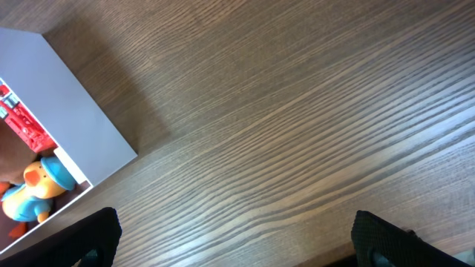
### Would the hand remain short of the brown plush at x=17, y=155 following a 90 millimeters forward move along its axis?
Yes

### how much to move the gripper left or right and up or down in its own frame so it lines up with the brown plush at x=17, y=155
10.5 inches to the left and 2.9 inches down

